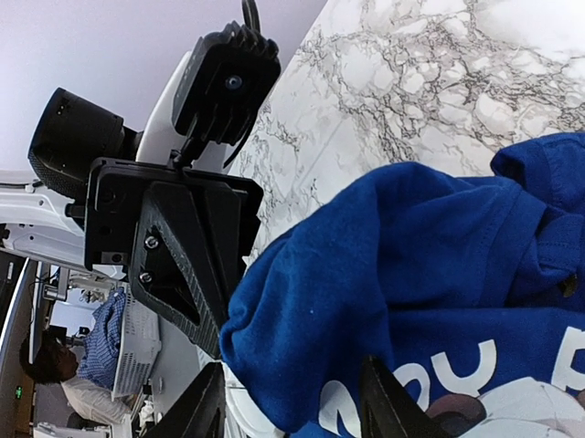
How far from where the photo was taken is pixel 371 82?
295mm

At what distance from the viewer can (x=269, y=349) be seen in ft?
0.294

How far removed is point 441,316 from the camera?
0.342 ft

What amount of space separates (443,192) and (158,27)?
0.537m

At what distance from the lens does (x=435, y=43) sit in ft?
0.758

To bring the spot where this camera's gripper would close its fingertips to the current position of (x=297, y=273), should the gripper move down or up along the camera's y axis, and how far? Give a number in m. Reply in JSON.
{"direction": "up", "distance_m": 0.035}

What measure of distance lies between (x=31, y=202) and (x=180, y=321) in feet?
0.815

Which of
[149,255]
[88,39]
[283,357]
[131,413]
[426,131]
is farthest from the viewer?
[131,413]

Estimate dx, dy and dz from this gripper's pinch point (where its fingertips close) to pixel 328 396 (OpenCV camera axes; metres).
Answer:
(0.014, 0.010, 0.003)

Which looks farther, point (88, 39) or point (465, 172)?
point (88, 39)

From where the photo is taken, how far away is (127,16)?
41.5cm

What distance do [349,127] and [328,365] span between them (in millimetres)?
263

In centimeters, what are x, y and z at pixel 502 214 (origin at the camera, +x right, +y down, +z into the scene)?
(9.1, -0.1, 11.1)

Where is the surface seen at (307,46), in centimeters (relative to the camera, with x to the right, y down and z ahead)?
(3.4, -26.5, 44.3)

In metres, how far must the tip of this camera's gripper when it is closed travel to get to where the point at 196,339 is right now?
0.044

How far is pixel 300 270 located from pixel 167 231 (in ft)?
0.209

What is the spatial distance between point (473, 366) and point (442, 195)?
0.068m

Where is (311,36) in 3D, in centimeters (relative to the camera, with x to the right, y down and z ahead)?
(4.1, -28.5, 44.3)

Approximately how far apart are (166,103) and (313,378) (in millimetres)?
137

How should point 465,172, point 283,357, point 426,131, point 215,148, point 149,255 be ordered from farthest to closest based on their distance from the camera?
1. point 426,131
2. point 465,172
3. point 215,148
4. point 149,255
5. point 283,357

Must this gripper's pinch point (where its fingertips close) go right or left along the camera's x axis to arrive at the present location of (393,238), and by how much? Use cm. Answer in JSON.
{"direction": "right", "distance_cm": 3.8}

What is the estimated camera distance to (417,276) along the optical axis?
112 millimetres

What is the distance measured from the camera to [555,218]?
4.06 inches

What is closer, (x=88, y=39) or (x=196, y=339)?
(x=196, y=339)

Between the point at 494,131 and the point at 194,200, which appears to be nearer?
the point at 194,200

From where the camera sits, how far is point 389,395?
6.9cm

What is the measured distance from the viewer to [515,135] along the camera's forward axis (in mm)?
160
